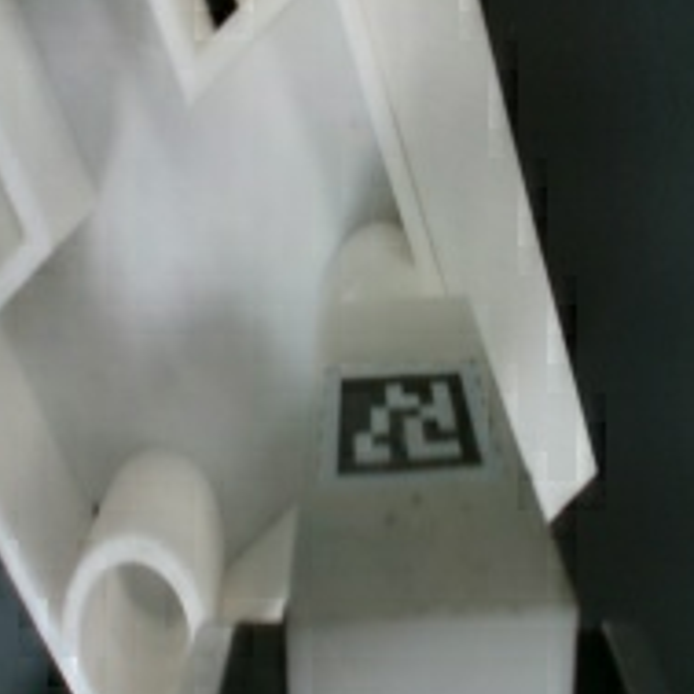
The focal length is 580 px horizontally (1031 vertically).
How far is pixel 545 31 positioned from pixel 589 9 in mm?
12

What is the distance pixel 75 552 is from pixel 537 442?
0.119 metres

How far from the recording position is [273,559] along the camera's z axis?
0.519ft

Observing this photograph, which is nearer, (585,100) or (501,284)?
(501,284)

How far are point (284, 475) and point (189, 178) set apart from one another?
0.172ft

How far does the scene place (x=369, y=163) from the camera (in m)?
0.151

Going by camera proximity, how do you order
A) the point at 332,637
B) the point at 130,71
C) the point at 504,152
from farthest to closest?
the point at 130,71 > the point at 504,152 > the point at 332,637

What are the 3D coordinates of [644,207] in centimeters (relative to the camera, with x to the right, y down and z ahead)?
(8.2, -2.2, 15.7)

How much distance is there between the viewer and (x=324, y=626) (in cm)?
6.4

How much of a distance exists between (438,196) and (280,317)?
52 mm

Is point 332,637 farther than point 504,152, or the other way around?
point 504,152

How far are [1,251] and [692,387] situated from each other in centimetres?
18.5

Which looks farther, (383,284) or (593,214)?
(593,214)

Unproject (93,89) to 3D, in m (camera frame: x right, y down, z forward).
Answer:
(-0.061, -0.035, 0.145)

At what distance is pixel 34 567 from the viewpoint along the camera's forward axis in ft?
0.466

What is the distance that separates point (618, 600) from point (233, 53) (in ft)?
0.486

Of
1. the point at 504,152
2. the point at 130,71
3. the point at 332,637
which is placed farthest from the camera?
the point at 130,71

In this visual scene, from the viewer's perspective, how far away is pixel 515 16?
14.6 centimetres

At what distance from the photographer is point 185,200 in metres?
0.151

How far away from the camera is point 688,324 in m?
0.165

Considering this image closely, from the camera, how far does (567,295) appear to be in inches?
6.33

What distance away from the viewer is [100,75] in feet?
0.473

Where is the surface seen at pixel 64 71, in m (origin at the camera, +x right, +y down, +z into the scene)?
(-0.068, -0.037, 0.144)
